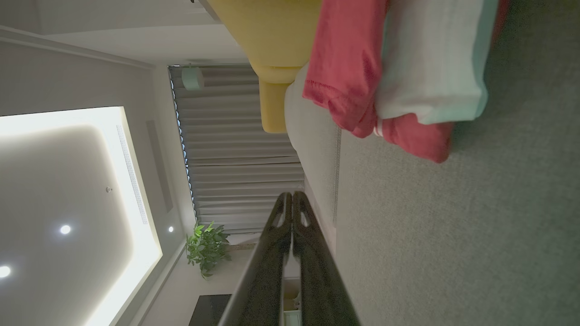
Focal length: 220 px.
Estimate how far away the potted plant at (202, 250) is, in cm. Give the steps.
True span: about 55.1 cm
Endpoints: (188, 253), (225, 248)
Span in pixels = sqrt((225 - 188)^2 + (253 - 248)^2) = 37 px
Depth = focal length * true span / span in pixels = 220 * 55.1 / 37 = 327.6 cm
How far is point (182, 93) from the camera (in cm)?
341.3
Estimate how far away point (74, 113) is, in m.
2.03
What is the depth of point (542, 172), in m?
0.09
